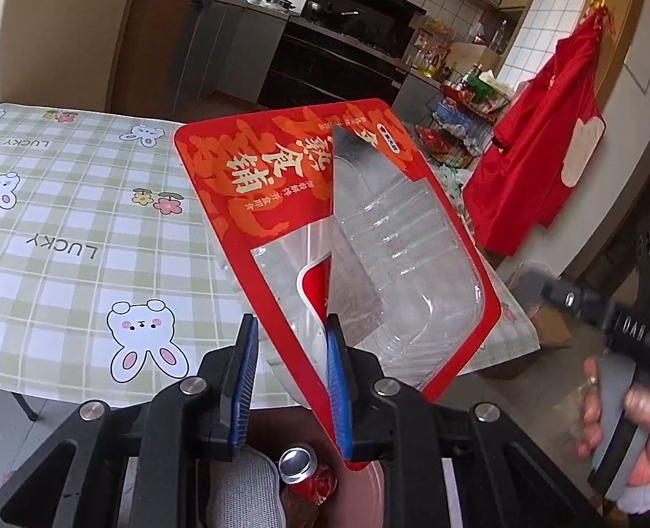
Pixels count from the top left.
Find the distance between the red apron at <548, 157> and the camera. Use cm. -> 92 cm
Estimate the distance between the camera and the brown bin at <368, 518>. Use cm. -> 35 cm
Could you tell me how far apart the red can at <296, 461> and the red apron at <548, 157> really are in cm? -> 113 cm
What is the direct line distance between the brown bin at <368, 518> and the red food package at <291, 195> in cm? -> 44 cm
